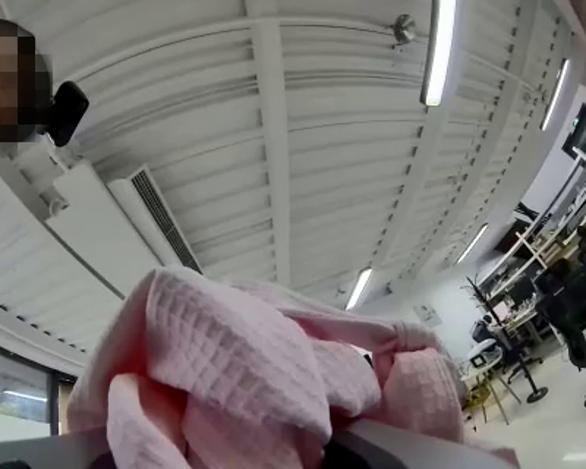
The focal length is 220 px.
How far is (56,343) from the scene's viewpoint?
1.698 m

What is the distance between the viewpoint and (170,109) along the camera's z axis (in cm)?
127.3

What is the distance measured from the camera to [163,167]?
1.481 m

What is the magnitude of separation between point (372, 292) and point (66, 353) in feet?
19.457

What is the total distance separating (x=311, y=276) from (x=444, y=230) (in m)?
2.765

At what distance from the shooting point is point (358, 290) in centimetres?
338.9

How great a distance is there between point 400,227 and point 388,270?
1.657 meters

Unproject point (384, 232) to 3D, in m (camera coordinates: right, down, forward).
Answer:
(1.422, -0.067, 3.427)

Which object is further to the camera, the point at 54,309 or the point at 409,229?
the point at 409,229

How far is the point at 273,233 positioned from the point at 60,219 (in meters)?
1.917

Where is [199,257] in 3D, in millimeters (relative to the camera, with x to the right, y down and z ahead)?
(-984, 217, 2195)

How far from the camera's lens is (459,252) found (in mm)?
4863

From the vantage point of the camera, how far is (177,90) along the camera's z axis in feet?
4.020

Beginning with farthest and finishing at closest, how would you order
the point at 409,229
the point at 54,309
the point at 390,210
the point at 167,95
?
the point at 409,229 → the point at 390,210 → the point at 54,309 → the point at 167,95

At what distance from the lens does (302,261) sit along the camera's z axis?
305.8cm

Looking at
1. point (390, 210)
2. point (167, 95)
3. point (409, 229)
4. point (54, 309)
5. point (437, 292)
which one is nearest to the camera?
point (167, 95)

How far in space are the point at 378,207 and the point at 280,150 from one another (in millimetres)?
1787

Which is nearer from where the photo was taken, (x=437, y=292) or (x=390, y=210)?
(x=390, y=210)

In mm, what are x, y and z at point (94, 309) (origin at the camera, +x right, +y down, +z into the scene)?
(-2346, 783, 1854)

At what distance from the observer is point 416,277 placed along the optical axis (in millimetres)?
5045

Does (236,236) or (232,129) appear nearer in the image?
(232,129)

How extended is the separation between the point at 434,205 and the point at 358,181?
1929 mm

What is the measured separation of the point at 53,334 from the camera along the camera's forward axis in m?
1.679
